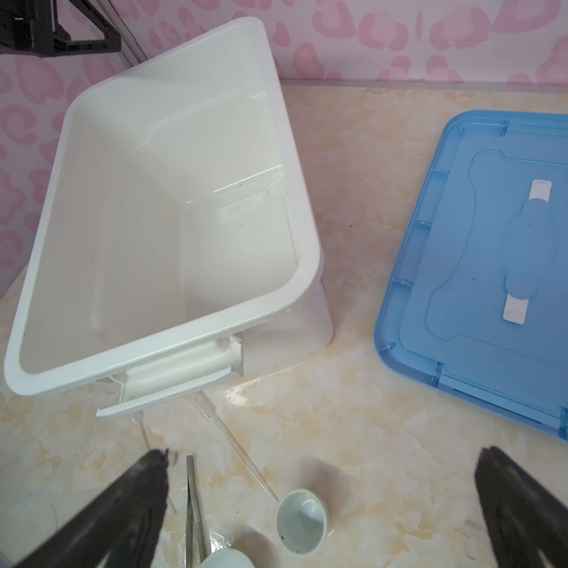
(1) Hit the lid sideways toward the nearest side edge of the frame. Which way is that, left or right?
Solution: right
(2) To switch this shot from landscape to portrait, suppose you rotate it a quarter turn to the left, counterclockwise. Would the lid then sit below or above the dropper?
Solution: above
